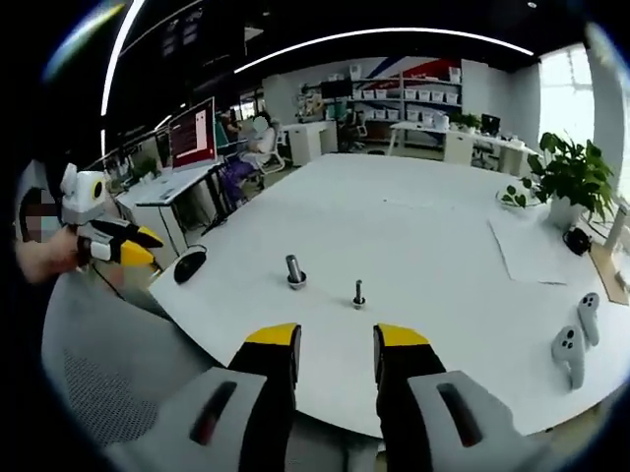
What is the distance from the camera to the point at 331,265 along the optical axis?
16.63 inches

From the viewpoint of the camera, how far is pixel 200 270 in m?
0.447

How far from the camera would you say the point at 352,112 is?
4.601m

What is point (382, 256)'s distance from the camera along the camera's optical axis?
16.81 inches

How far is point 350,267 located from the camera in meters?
0.410

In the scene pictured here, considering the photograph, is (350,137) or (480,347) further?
(350,137)

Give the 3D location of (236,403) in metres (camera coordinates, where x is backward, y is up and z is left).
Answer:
(-0.043, -0.051, 0.027)

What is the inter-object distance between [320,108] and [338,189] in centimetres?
484.4

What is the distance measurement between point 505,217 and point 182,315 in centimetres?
91.1

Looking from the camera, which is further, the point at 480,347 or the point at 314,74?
the point at 314,74

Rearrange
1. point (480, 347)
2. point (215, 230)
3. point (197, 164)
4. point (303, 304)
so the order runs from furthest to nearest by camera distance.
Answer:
point (197, 164) > point (215, 230) > point (303, 304) > point (480, 347)

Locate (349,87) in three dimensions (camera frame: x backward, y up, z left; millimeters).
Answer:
(-3417, 3007, -444)

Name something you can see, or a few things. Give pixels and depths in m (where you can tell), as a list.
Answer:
- potted plant (572, 178)
- thinner threaded stud (358, 293): 0.306 m
- black mouse (190, 265): 0.445 m
- thicker stud (294, 270): 0.360 m

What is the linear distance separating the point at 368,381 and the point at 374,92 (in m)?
6.318

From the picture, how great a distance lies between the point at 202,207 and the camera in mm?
2228

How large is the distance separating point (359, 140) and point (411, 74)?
99.98 inches

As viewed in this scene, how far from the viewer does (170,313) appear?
33.7 centimetres

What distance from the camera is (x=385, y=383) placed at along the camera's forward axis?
64 mm
